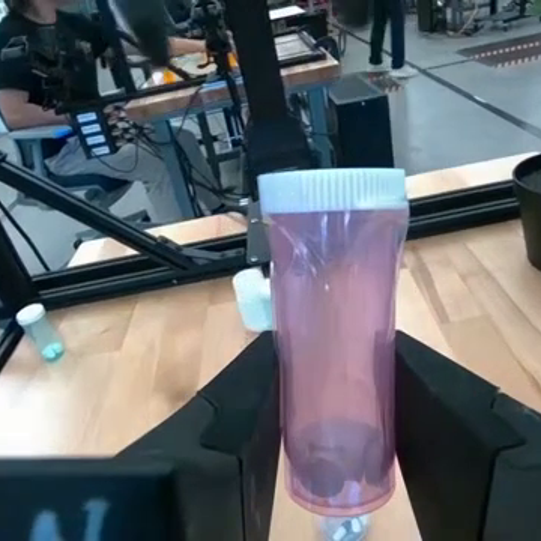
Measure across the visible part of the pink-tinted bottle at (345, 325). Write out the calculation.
Actual size ~ 6.2 cm
Endpoints: (331, 170), (362, 512)
Size in the image = sqrt((362 - 331)**2 + (512 - 170)**2) = 343 px
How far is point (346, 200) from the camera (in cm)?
8.0
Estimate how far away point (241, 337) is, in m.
0.509
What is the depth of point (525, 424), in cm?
6.4
